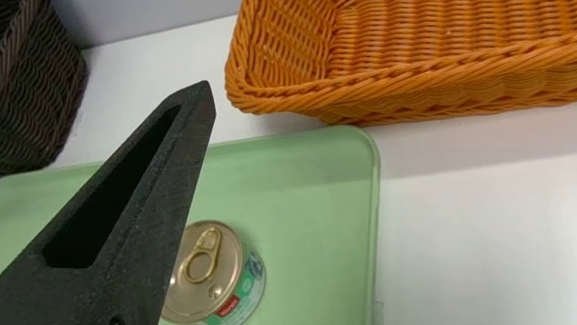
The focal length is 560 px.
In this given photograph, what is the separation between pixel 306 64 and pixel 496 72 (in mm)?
178

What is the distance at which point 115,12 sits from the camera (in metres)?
0.587

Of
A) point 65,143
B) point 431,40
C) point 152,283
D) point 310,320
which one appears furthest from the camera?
point 65,143

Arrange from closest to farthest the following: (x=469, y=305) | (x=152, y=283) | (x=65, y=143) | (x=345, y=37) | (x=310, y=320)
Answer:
(x=152, y=283)
(x=469, y=305)
(x=310, y=320)
(x=345, y=37)
(x=65, y=143)

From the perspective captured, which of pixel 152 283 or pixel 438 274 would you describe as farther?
pixel 438 274

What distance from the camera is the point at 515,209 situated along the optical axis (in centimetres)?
33.3

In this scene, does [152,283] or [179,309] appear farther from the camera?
[179,309]

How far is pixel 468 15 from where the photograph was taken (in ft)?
1.367

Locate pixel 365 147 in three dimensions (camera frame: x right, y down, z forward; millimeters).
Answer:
(57, -11, 402)

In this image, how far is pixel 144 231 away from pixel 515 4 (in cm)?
39.1

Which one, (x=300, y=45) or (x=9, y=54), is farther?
(x=9, y=54)

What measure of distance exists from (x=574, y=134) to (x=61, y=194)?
0.421m

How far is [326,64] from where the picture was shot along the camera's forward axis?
0.453m

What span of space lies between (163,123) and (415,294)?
0.262m

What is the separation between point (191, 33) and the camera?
0.588 m

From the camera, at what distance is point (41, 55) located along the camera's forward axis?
529 mm

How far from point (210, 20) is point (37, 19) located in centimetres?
15.4

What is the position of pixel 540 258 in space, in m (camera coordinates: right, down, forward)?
(0.147, 0.057, 0.310)

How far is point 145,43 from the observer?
61.2 centimetres

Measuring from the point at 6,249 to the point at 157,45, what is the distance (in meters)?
0.234

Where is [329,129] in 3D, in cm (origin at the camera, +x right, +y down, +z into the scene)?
(3.1, -2.5, 41.3)

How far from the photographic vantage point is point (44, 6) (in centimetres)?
52.7

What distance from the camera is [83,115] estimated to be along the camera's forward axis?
581 millimetres
